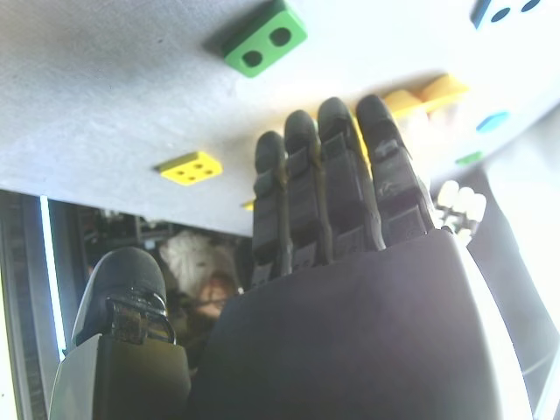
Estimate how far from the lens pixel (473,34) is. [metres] I'd estimate 0.201 m.
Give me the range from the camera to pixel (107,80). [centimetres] 14.7 cm, roughly.
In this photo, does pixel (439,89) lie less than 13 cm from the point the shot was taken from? no
